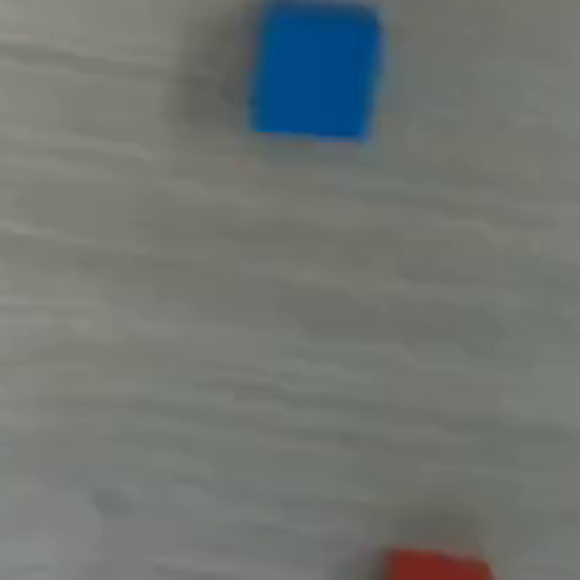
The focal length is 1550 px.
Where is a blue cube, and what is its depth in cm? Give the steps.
Pixel: (316, 44)
Edge pixels: (310, 135), (324, 1)
Span in the image = √((324 - 310)² + (135 - 1)²) = 135 px
Physical span ≈ 2.9 cm
Distance from the camera = focal length × physical span / span in the image = 1550 × 2.9 / 135 = 33.3 cm
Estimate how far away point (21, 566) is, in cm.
39.8
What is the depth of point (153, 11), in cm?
34.6
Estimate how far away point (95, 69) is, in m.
0.351
